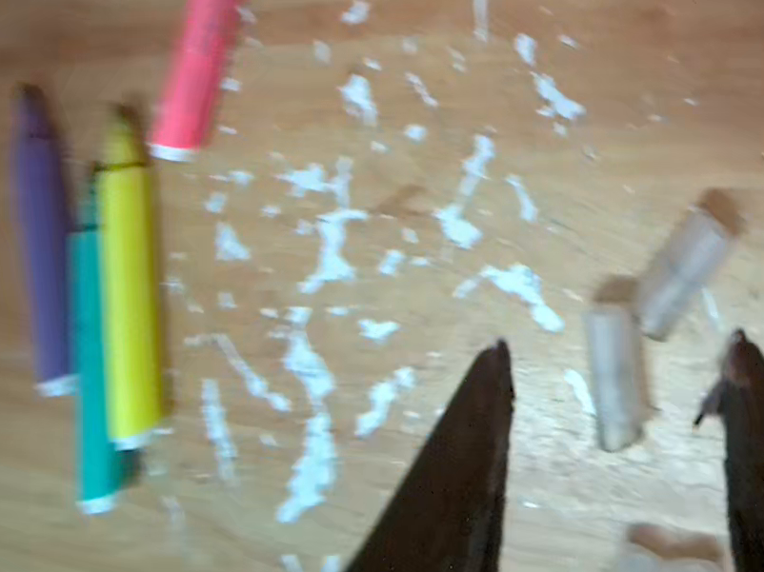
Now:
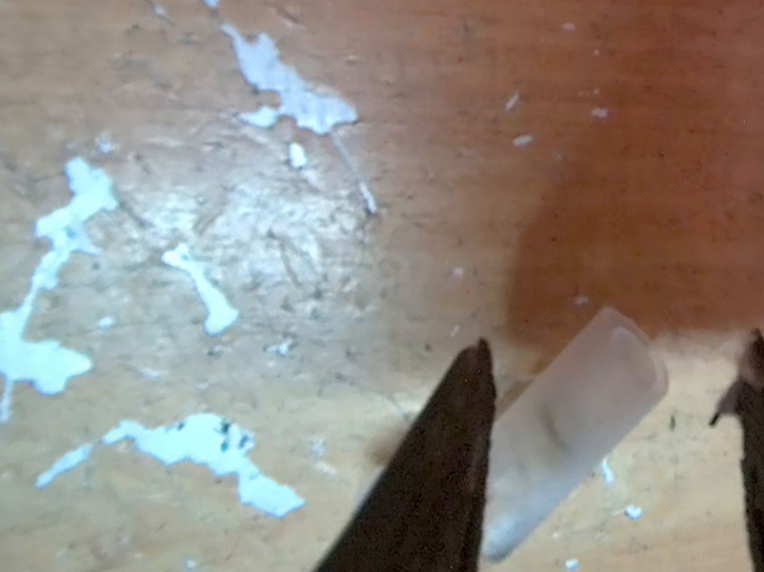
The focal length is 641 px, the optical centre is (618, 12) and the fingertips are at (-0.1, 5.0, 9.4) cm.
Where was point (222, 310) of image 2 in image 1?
[529, 208]
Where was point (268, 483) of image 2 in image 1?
[545, 309]
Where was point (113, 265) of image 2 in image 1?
[491, 184]
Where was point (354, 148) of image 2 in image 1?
[580, 126]
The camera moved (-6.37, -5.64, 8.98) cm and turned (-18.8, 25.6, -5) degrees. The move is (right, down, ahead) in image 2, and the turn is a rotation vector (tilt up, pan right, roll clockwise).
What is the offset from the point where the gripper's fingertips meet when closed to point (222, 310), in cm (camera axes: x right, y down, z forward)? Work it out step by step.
Same point in image 1: (529, 208)
Lens distortion: small
Corrected for the turn = (529, 208) rotated by (18.8, -25.6, 5) degrees = (194, -19)
Parallax in y = -19 - 310 = -329 px
Pixels from centre = -19 - 12 = -31 px
Depth = (focal length * move down - pixels from centre * move ahead) / parallax = (641 * (-5.64) - (-31) * 8.98) / (-329) = (-3615.24 - (-278.38)) / (-329) = -3336.86 / (-329) = 10.1 cm
Right of the camera: about -6.2 cm
Down from the camera: about 4.5 cm
Offset = (right, down, depth) - fingertips = (-6.2, 4.5, 10.1) - (-0.1, 5.0, 9.4) = (-6.1, -0.5, 0.7) cm
Would closing now pinch that exact spot? no
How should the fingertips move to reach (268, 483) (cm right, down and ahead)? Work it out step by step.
Same point in image 1: (545, 309)
Lens distortion: small
Corrected for the turn = (545, 309) rotated by (18.8, -25.6, 5) degrees = (218, 85)
Parallax in y = 85 - 483 = -398 px
Pixels from centre = 85 - 12 = 73 px
Depth = (focal length * move down - pixels from centre * move ahead) / parallax = (641 * (-5.64) - 73 * 8.98) / (-398) = (-3615.24 - 655.54) / (-398) = -4270.78 / (-398) = 10.7 cm
Right of the camera: about -5.8 cm
Down from the camera: about 7.4 cm
Offset = (right, down, depth) - fingertips = (-5.8, 7.4, 10.7) - (-0.1, 5.0, 9.4) = (-5.7, 2.4, 1.3) cm
Would closing now pinch that exact spot? no
